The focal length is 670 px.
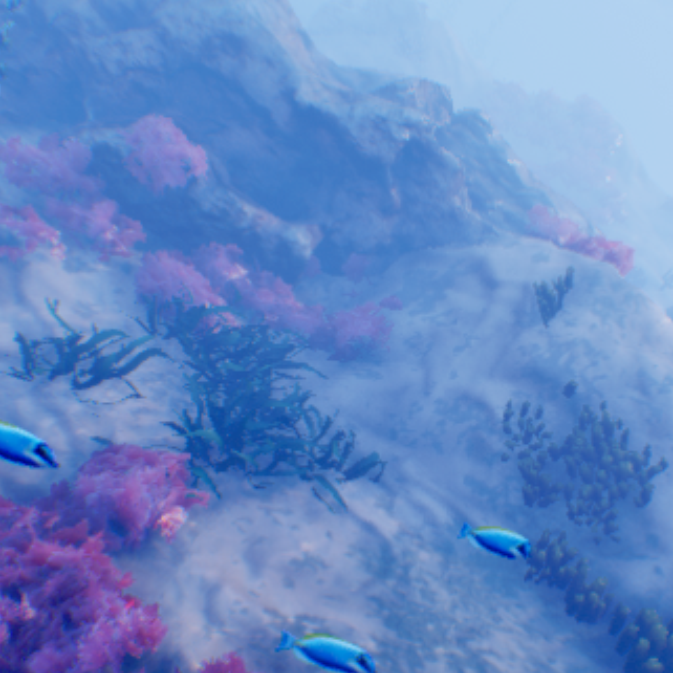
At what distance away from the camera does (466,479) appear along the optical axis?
10512 mm

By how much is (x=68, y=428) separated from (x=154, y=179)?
490 cm

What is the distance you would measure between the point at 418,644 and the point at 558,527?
367 centimetres

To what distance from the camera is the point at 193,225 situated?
12.8 m

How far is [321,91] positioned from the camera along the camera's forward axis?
1413cm

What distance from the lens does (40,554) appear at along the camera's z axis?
21.7 ft

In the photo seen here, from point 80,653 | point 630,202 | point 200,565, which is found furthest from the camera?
point 630,202

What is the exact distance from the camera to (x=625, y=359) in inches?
436

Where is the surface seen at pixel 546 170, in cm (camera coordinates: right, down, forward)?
(982, -761, 3031)

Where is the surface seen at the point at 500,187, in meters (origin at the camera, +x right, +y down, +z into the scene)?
(4.11, -3.64, 16.34)

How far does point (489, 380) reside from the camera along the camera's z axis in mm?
11513

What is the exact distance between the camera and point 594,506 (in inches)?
374

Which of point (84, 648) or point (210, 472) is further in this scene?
point (210, 472)

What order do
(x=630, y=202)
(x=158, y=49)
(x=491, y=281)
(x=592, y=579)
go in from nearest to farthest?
(x=592, y=579)
(x=491, y=281)
(x=158, y=49)
(x=630, y=202)

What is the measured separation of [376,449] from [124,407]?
3776 mm

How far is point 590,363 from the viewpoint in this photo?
11.2 metres

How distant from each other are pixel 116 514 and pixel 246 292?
18.2ft

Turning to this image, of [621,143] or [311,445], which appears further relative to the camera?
[621,143]

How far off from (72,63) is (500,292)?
9.04 m

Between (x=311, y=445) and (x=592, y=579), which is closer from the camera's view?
(x=592, y=579)

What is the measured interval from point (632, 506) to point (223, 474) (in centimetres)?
610

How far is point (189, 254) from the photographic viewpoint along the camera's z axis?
12.6 metres

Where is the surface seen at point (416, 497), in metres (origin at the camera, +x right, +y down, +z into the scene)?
(1.25, 2.47, 9.99)
